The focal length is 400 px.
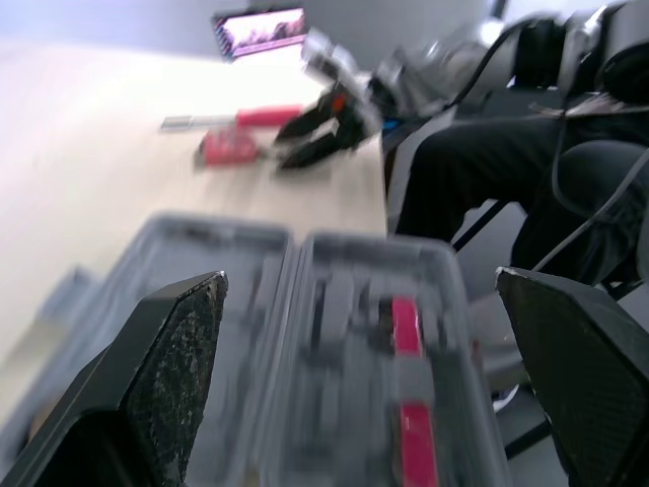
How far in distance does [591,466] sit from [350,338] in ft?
0.622

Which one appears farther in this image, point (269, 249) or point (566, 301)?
point (269, 249)

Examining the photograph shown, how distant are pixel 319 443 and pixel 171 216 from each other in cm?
20.9

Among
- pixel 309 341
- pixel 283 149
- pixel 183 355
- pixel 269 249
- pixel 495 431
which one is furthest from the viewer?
pixel 283 149

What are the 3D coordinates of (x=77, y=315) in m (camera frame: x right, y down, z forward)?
(-0.157, 0.044, 0.249)

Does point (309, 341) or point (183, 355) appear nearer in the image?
point (183, 355)

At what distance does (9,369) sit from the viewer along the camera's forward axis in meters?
0.231

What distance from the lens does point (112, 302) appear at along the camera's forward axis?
26.3 centimetres

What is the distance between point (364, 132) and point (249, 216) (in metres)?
0.143

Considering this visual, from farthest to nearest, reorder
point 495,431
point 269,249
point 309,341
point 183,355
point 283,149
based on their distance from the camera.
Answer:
point 283,149
point 269,249
point 309,341
point 495,431
point 183,355

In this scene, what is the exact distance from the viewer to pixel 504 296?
0.104m

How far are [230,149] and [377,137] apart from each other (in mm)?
179

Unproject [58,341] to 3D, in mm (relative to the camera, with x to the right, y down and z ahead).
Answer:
(-165, 59, 242)

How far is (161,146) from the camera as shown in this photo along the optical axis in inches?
17.96

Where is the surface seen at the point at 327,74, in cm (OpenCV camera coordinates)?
(-0.1, -16.3, 38.3)

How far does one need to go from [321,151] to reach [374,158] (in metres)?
0.074

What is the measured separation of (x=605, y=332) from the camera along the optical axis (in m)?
0.065

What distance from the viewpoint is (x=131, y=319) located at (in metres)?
0.069

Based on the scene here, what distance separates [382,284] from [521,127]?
76.7cm

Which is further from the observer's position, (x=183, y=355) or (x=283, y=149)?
(x=283, y=149)

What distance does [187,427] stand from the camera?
74mm

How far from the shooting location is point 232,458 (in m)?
0.191

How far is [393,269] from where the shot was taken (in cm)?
31.0
